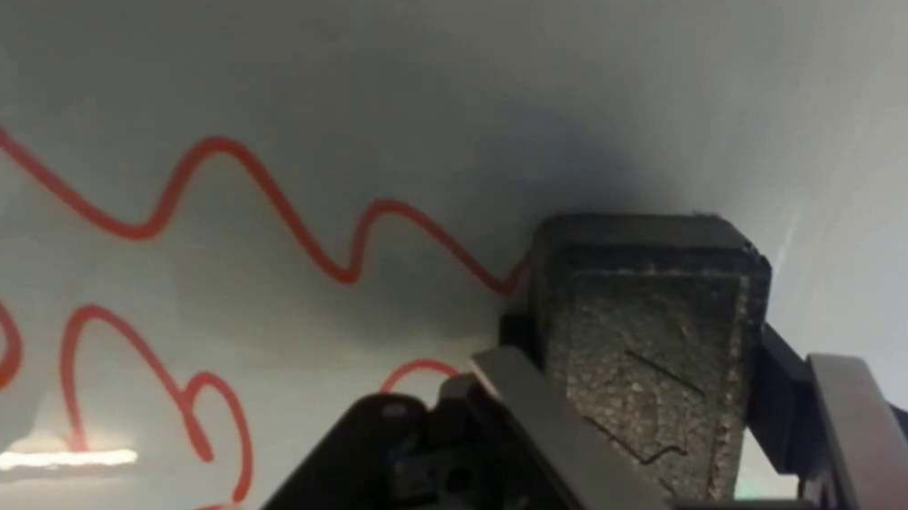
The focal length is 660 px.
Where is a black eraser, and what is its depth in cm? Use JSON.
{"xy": [654, 311], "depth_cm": 13.5}
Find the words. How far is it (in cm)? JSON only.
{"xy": [346, 275], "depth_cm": 14.5}
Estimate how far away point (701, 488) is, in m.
0.149
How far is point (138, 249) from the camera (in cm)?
12.7
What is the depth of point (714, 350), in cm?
13.9
